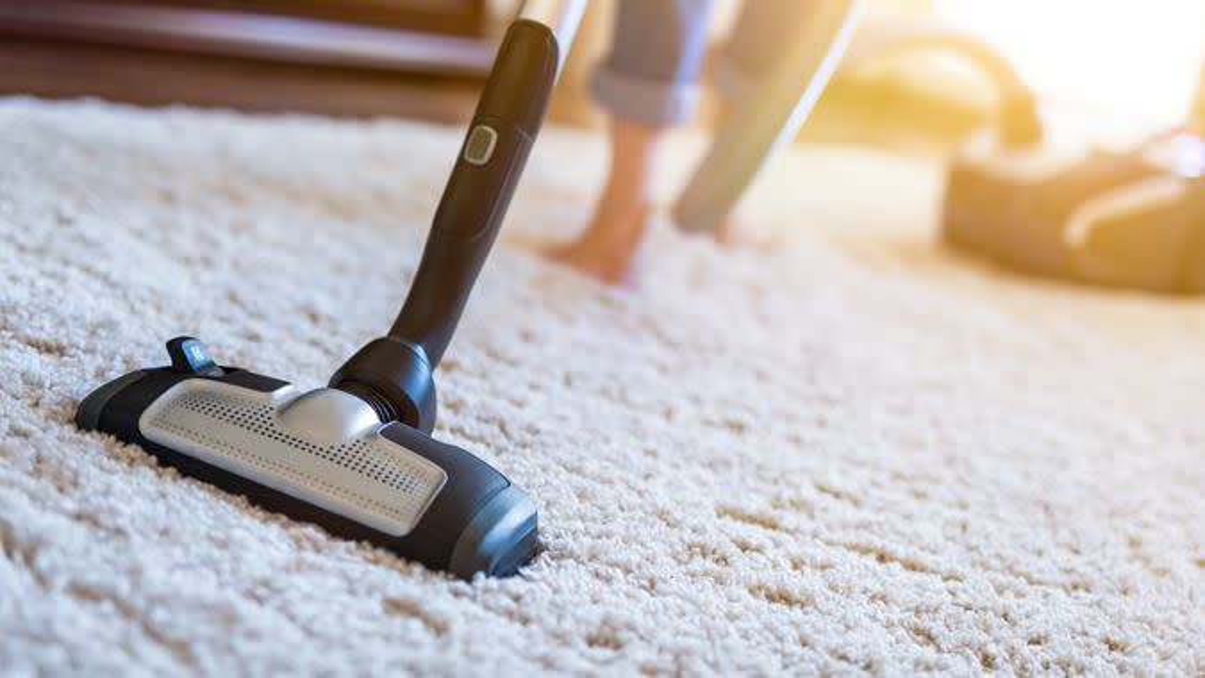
From the image, estimate how long the silver brush plate really is. about 16.7 centimetres
Give me the depth of the silver brush plate. about 107.1 centimetres
Would you say the vacuum cleaner wand at x=459, y=231 is wider than 2.7 centimetres? yes
Let's figure out how wide the silver brush plate is. about 6.2 centimetres
